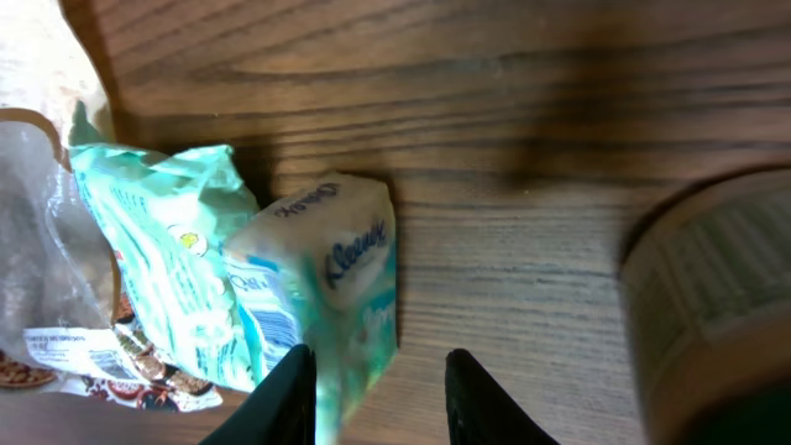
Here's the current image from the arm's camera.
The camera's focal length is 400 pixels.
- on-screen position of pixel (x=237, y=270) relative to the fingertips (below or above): above
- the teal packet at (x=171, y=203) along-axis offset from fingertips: 3.2 cm
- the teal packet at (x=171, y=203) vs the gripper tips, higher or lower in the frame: higher
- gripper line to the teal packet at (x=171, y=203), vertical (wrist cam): 2.9 cm up
